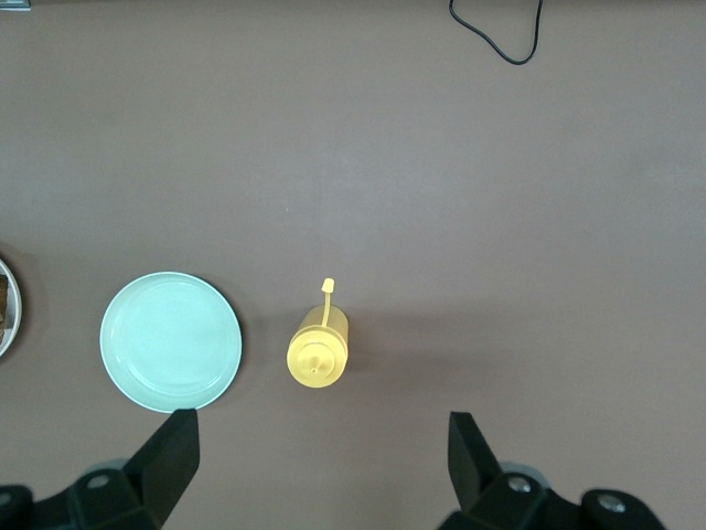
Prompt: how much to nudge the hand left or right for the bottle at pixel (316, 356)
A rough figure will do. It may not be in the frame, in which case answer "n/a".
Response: left by 27 millimetres

